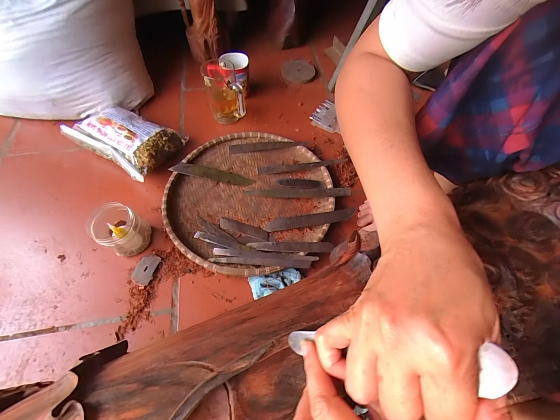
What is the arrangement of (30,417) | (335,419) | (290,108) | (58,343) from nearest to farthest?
(335,419) < (30,417) < (58,343) < (290,108)

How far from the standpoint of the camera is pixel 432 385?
0.412 ft

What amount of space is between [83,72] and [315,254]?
653 millimetres

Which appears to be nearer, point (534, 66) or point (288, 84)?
point (534, 66)

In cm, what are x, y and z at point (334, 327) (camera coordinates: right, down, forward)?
(3.6, 7.7, 17.1)

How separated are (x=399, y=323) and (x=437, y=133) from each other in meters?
0.220

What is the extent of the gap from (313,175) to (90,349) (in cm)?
50.7

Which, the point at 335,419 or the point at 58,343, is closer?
the point at 335,419

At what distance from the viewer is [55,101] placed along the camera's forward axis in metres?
0.614

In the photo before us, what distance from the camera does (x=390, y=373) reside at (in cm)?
13.5

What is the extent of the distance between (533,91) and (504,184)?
0.411 feet

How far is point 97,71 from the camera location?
602mm

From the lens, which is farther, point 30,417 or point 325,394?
point 30,417

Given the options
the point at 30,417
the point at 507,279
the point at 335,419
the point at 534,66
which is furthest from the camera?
the point at 507,279

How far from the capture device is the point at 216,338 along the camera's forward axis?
0.717 feet

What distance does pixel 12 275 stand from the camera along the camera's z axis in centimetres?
47.2

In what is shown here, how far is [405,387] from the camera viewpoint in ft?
0.427

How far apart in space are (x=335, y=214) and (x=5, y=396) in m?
0.466

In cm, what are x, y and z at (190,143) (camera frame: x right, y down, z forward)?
(-21.1, -15.7, 61.8)

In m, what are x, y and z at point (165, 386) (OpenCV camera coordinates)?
(-0.084, 0.129, 0.191)

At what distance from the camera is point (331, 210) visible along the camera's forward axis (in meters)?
0.516

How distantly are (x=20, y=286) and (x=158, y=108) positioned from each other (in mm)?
500

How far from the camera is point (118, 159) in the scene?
551mm
